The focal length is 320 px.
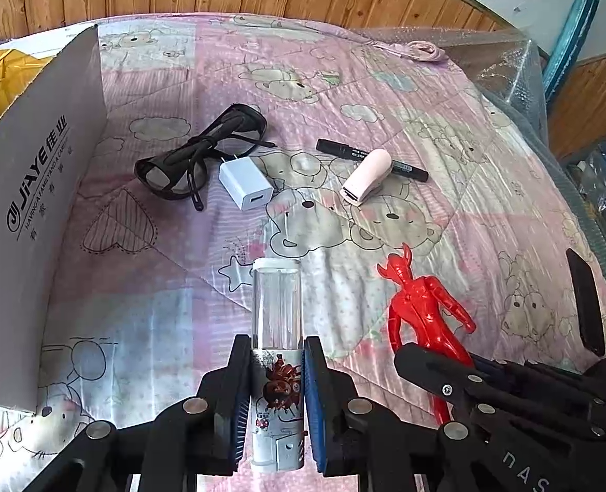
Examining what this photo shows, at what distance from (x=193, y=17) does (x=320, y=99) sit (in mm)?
349

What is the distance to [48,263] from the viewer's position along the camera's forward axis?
0.177 metres

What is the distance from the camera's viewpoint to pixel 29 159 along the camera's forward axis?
0.458ft

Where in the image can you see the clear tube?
[277,326]

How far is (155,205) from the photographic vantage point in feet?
0.805

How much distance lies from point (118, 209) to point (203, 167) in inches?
3.45

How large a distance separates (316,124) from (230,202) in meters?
0.168

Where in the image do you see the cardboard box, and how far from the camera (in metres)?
(12, 223), 0.127 metres

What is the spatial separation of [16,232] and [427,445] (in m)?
0.222

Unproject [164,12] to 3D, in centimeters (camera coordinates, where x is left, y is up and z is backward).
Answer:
(26.2, 47.5, -46.5)

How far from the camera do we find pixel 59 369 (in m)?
0.153

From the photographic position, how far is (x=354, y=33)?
0.604 m

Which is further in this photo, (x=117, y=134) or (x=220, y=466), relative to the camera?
(x=117, y=134)

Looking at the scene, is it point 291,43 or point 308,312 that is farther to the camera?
point 291,43

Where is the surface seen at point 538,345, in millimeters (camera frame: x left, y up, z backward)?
(-273, -107, -278)

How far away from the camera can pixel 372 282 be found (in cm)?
25.9

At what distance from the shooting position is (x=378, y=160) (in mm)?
292

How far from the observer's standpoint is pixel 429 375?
13.1 centimetres

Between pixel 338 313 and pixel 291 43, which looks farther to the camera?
pixel 291 43
